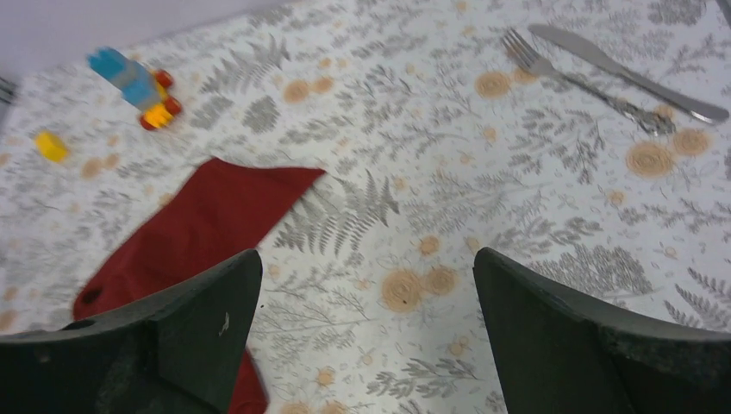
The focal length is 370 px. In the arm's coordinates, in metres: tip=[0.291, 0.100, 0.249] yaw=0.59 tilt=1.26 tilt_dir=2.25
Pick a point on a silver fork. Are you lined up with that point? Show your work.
Silver fork: at (534, 64)
Spot straight below the gripper: (438, 315)
Offset right in the picture ≈ 0.133 m
Offset up in the picture ≈ 0.282 m
Picture right, in the arm's axes = (cos(yaw), sin(yaw)) = (cos(0.59), sin(0.59)) = (0.831, 0.556)
Picture up, in the arm's axes = (-sin(yaw), cos(yaw)) = (-0.556, 0.831)
Move = offset right × picture right + offset up × picture up = 0.133 × (0.831, 0.556) + 0.282 × (-0.556, 0.831) = (-0.046, 0.308) m
New position = tip + move = (0.291, 0.100) + (-0.046, 0.308) = (0.245, 0.408) m
Length of the move = √((-0.046)² + 0.308²) = 0.311 m
Lined up (within 0.02 m)? 0.311 ≥ 0.02, so no
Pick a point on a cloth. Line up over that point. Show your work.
Cloth: at (232, 202)
Spot straight below the gripper: (438, 315)
Offset right in the picture ≈ -0.242 m
Offset up in the picture ≈ 0.144 m
Picture right, in the arm's axes = (cos(yaw), sin(yaw)) = (cos(0.59), sin(0.59)) = (0.831, 0.556)
Picture up, in the arm's axes = (-sin(yaw), cos(yaw)) = (-0.556, 0.831)
Move = offset right × picture right + offset up × picture up = -0.242 × (0.831, 0.556) + 0.144 × (-0.556, 0.831) = (-0.281, -0.015) m
New position = tip + move = (0.291, 0.100) + (-0.281, -0.015) = (0.010, 0.085) m
Length of the move = √((-0.281)² + (-0.015)²) = 0.281 m
Lined up before moving (within 0.02 m)? 0.281 ≥ 0.02, so no
